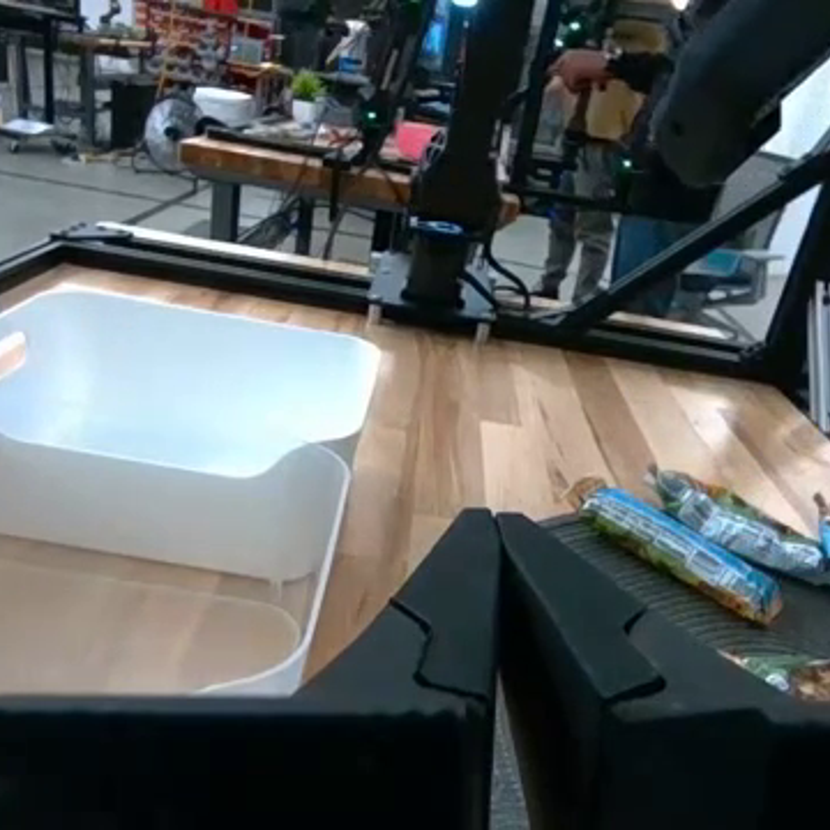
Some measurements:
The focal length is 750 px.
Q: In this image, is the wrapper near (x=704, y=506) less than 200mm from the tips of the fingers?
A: No.
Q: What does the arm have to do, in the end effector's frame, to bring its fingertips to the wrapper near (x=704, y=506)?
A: 148mm right / 143mm down / 306mm forward.
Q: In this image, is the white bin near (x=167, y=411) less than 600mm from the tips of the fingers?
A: Yes.
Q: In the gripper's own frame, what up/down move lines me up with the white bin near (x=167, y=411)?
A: 93mm down.
